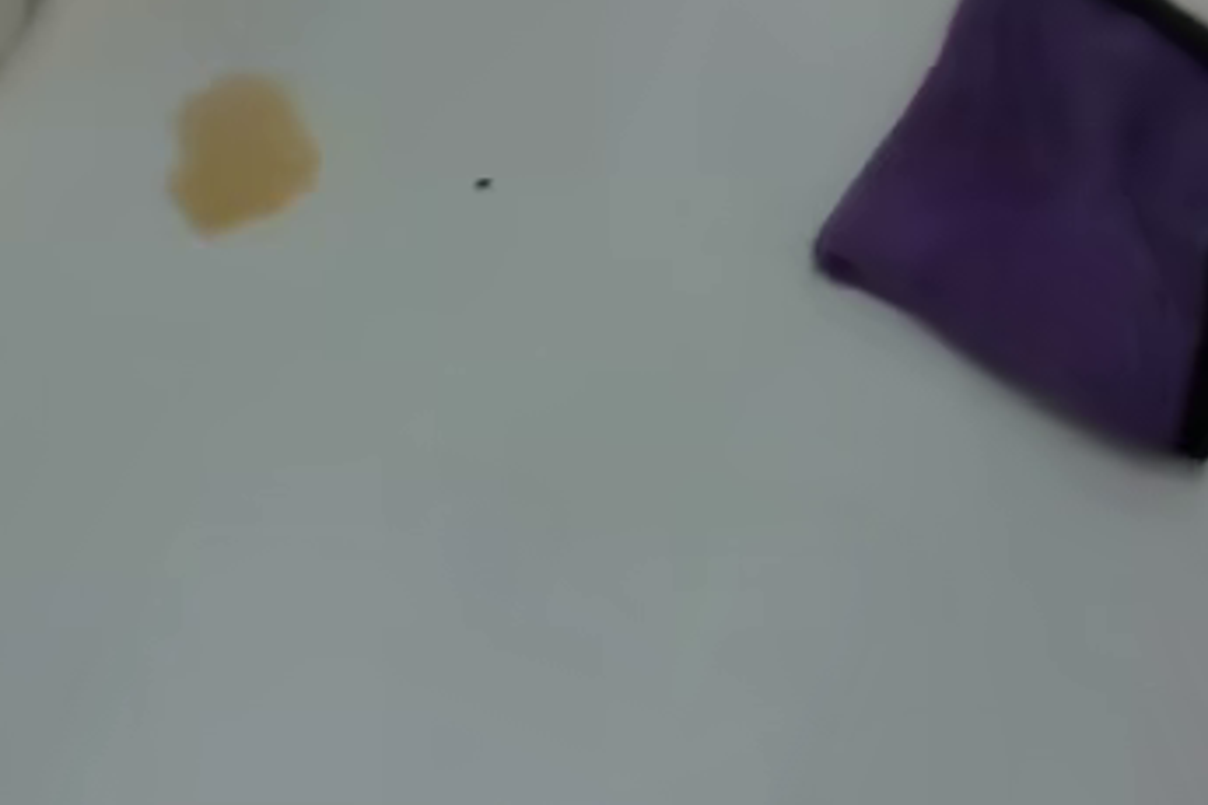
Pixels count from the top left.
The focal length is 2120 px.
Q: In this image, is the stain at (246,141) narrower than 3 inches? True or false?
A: true
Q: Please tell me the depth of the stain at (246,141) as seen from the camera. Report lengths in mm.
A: In camera coordinates, the stain at (246,141) has a depth of 565 millimetres.
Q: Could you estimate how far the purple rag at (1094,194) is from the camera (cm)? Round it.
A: From the viewpoint of this photo, the purple rag at (1094,194) is 52 centimetres away.
